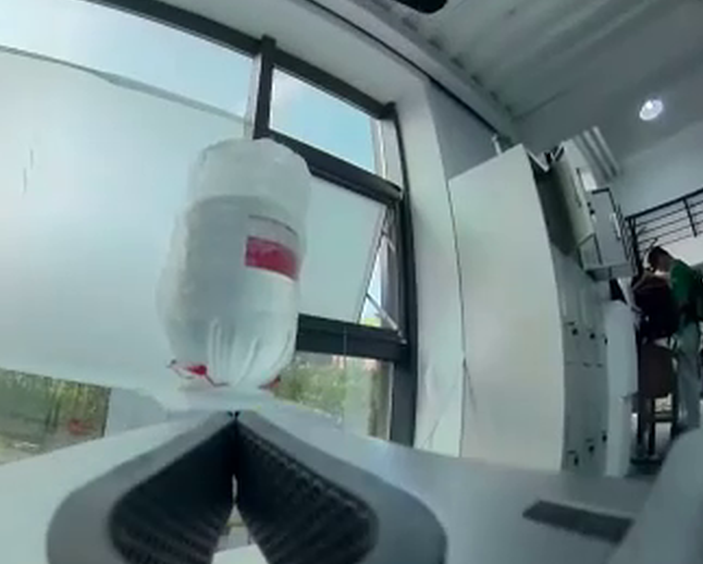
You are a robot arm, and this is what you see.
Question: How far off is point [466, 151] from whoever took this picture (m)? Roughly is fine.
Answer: It's 2.0 meters away.

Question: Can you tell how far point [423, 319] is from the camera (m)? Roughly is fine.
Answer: 1.6 meters or so.

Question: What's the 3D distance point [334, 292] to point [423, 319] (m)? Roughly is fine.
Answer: It comes to 0.5 meters.

